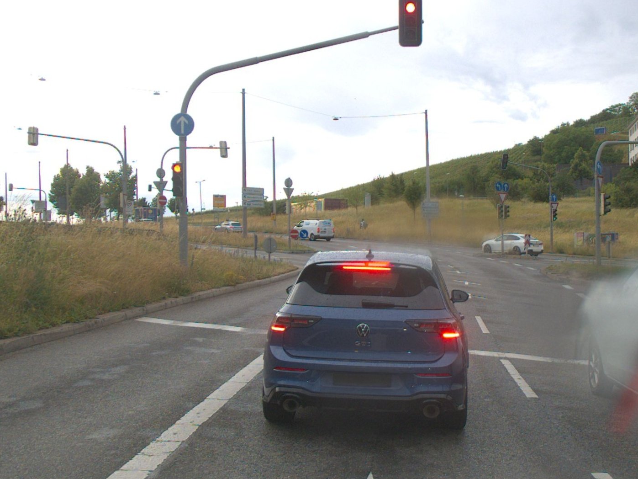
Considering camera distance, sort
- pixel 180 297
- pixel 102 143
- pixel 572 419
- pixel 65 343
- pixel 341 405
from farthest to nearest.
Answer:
pixel 102 143, pixel 180 297, pixel 65 343, pixel 572 419, pixel 341 405

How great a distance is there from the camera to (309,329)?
579 centimetres

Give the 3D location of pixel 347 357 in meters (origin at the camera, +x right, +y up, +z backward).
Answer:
(0.22, -0.87, -5.69)

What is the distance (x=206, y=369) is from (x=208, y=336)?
2829mm

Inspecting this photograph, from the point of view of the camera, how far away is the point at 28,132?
42338 millimetres

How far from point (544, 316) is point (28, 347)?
10760 millimetres

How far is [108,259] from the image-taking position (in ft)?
47.8

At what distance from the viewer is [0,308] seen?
34.1 feet

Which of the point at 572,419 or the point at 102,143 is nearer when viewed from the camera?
the point at 572,419

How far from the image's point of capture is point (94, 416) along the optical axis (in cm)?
672

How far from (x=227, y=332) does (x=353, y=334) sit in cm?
687

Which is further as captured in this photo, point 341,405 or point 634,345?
point 634,345

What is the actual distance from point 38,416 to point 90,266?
26.1 feet

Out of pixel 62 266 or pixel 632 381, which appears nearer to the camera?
pixel 632 381

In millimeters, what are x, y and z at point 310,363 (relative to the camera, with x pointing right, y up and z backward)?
(-66, -904, -5676)

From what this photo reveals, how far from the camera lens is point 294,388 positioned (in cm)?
575

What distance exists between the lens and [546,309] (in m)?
17.7

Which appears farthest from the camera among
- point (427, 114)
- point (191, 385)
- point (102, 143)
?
point (427, 114)

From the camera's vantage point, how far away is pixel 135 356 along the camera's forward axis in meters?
9.87

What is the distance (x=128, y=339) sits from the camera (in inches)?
442

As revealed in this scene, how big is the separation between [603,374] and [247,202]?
174ft

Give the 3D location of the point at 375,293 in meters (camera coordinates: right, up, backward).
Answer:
(0.45, -0.41, -5.78)

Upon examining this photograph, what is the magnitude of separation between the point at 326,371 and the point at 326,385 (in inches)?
4.0
